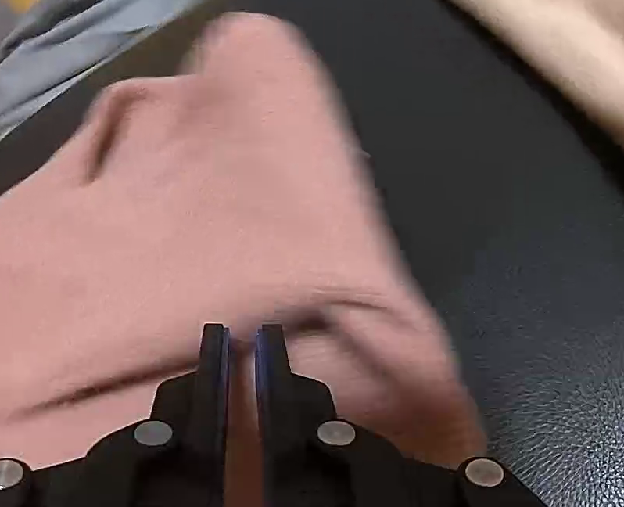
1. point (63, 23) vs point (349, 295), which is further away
Point (63, 23), by depth.
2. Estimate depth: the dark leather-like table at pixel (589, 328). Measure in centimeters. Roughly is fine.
About 13 centimeters from the camera.
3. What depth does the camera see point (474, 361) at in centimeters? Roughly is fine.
Maybe 14 centimeters.
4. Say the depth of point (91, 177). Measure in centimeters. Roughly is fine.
23 centimeters or so.
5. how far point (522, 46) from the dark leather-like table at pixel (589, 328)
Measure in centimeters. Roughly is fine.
About 12 centimeters, straight-line.
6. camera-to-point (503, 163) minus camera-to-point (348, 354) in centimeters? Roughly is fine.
4 centimeters more distance.
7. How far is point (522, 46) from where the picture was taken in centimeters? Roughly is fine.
18 centimeters.
